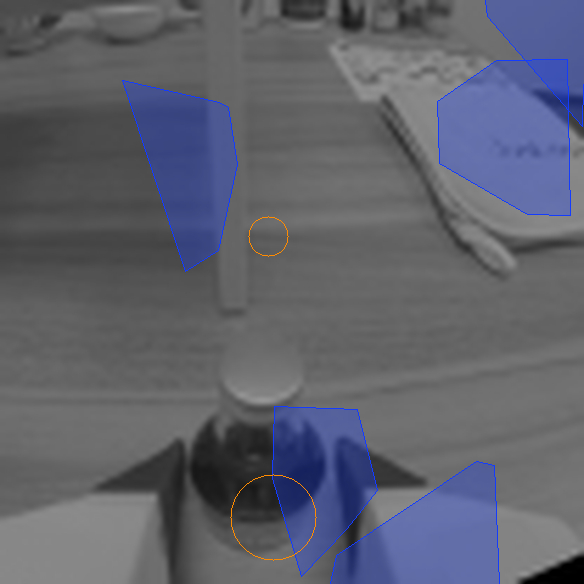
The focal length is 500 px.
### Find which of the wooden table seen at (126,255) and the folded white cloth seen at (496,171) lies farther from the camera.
folded white cloth

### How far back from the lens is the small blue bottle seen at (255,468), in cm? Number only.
11.9

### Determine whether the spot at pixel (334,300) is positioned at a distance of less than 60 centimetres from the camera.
Yes.

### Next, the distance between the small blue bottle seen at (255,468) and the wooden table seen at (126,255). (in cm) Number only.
17.8

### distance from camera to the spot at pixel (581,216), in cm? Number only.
28.5

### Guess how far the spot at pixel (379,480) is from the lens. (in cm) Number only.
11.1

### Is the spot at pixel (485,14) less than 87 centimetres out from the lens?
No.

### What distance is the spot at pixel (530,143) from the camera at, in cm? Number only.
34.5

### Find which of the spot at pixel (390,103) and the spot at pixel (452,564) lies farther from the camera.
spot at pixel (390,103)

